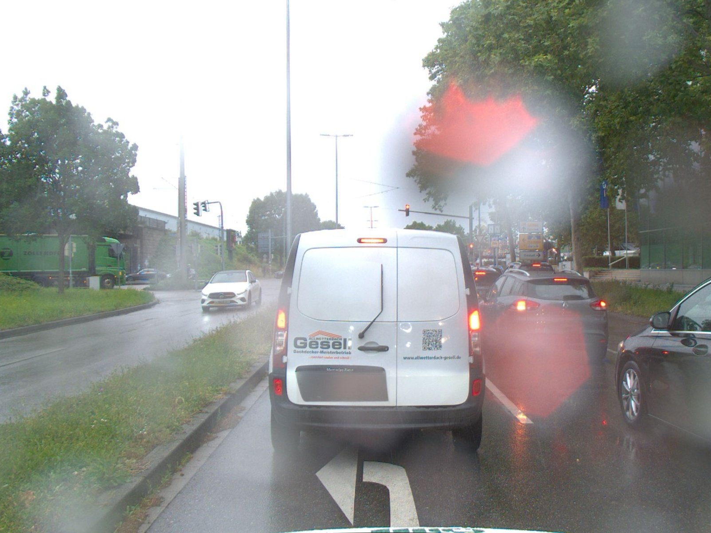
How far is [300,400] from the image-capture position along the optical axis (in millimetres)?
5509

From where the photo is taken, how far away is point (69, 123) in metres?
31.3

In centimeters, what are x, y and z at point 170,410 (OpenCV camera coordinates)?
(-167, 124, 660)

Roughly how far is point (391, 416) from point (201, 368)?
3.62 metres

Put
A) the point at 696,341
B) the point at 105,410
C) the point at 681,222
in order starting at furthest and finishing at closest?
the point at 681,222 > the point at 105,410 > the point at 696,341

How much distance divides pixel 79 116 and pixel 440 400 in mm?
30039

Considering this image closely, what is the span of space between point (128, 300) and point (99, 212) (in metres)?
3.96

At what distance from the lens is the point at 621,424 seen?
35.5 ft

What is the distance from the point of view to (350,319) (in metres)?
5.47

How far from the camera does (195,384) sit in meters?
7.36

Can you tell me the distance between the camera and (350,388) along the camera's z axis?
545cm

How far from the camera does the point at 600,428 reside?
35.8 ft

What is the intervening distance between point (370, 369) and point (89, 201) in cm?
2865

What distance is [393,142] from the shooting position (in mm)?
5450

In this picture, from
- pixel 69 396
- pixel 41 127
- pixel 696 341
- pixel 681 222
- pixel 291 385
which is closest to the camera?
pixel 291 385

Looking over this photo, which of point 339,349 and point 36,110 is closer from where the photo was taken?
point 339,349

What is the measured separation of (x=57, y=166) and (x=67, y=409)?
27.7 m

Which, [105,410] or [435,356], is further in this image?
[105,410]

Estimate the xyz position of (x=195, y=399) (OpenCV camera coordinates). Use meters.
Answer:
(-1.57, 1.24, 7.13)

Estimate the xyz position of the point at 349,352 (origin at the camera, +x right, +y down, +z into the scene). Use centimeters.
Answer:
(-4, 62, 544)

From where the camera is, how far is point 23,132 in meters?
30.6

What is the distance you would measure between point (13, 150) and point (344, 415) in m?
30.2

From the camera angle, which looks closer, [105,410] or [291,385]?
[291,385]
